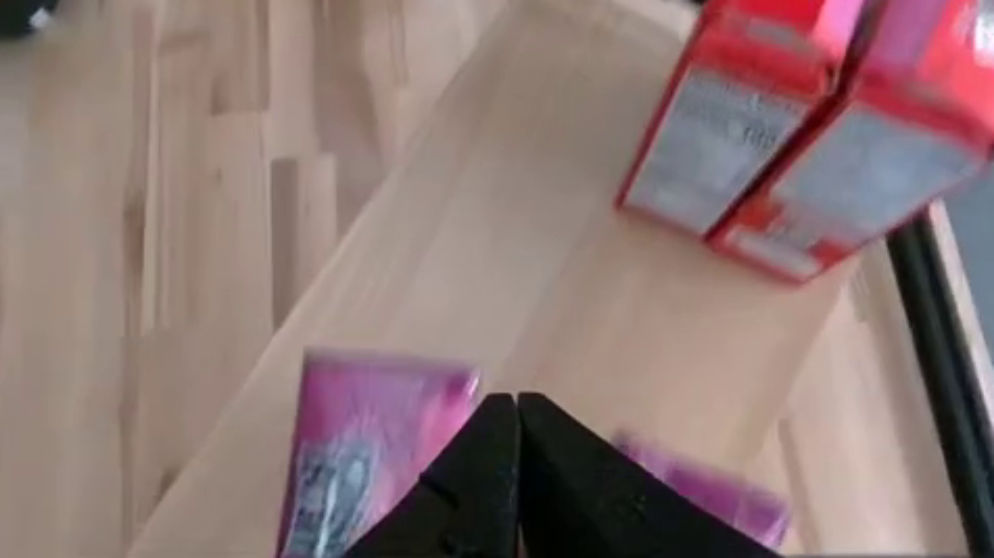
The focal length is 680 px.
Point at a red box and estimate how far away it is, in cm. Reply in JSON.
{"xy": [911, 134], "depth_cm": 18.2}
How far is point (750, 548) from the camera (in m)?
0.061
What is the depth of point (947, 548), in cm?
39.5
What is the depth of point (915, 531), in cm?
39.8
